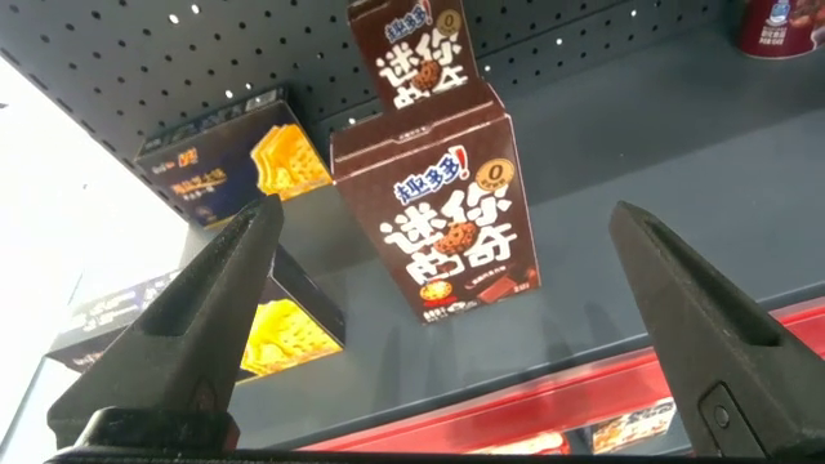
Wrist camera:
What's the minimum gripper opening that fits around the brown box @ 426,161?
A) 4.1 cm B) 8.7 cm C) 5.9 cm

B)

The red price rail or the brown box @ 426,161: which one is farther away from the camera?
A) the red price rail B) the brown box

A)

